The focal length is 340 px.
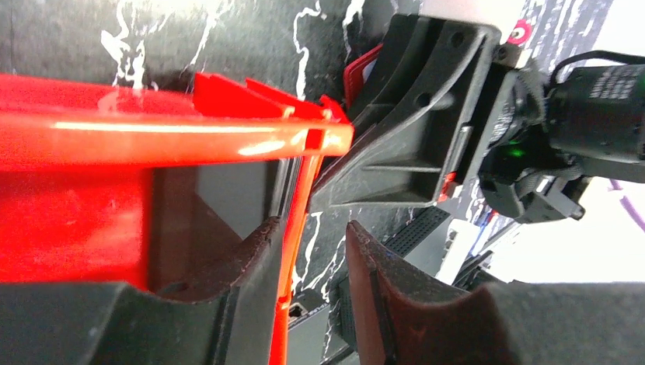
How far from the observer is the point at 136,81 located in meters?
0.135

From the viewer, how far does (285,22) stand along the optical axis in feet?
0.566

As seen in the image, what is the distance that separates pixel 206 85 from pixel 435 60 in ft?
0.376

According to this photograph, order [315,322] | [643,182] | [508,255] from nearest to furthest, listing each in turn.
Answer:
[643,182], [315,322], [508,255]

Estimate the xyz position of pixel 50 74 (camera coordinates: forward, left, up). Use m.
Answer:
(0.116, 0.096, 0.038)

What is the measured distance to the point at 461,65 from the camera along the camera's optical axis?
0.166 metres

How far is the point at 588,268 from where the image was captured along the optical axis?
2.509 ft

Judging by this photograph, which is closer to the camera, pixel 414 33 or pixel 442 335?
pixel 442 335

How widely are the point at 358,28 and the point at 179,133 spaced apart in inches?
6.52

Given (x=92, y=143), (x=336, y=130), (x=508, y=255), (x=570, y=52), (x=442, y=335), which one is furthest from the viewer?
(x=508, y=255)

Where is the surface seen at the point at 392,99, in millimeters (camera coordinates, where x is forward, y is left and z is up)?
(196, -41, 48)

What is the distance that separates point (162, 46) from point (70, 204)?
0.073 metres

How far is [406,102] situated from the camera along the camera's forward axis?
0.176 metres

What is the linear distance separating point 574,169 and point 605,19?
2.177 feet

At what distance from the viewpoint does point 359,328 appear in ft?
0.336

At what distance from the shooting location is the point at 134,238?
0.153 m

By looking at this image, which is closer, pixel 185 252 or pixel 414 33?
pixel 185 252

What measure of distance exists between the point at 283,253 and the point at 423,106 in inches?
4.03

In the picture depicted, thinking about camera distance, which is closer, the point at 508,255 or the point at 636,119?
the point at 636,119

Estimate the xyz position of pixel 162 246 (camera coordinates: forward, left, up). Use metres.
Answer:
(0.156, 0.075, -0.030)

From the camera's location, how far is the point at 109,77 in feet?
0.419

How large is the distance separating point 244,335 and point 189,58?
0.120 metres

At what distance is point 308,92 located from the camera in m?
0.202
